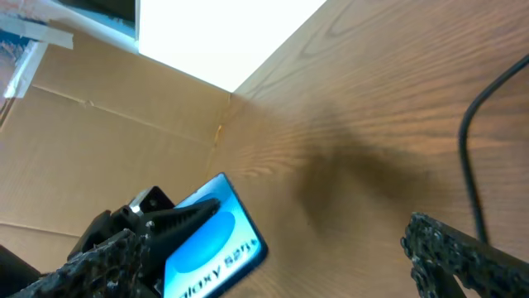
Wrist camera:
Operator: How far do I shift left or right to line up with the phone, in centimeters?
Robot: Taken left-right from the claw, the phone is located 2.5 cm to the left.
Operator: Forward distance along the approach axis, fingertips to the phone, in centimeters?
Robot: The forward offset of the phone from the gripper's fingertips along the approach axis is 6.2 cm.
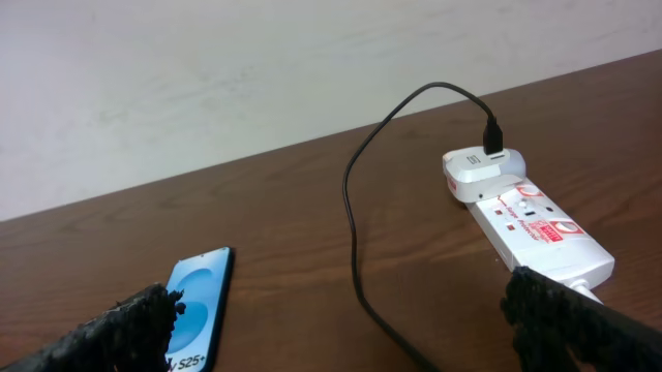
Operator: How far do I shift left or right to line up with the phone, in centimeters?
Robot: Taken left-right from the claw, the phone is located 14.5 cm to the left.
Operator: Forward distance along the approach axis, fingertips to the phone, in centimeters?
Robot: The forward offset of the phone from the gripper's fingertips along the approach axis is 23.0 cm.
